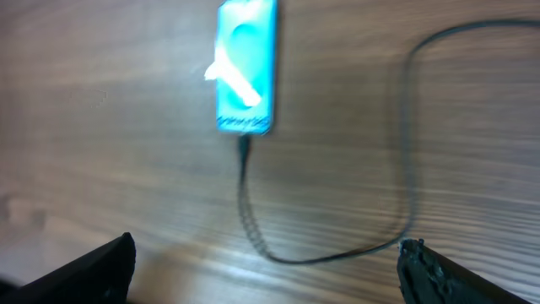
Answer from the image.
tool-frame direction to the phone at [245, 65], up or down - Up.
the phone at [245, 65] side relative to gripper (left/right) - Left.
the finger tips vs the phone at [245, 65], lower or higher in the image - Lower.
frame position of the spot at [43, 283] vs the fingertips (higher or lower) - Lower.
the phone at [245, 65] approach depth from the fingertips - 24.5 cm.
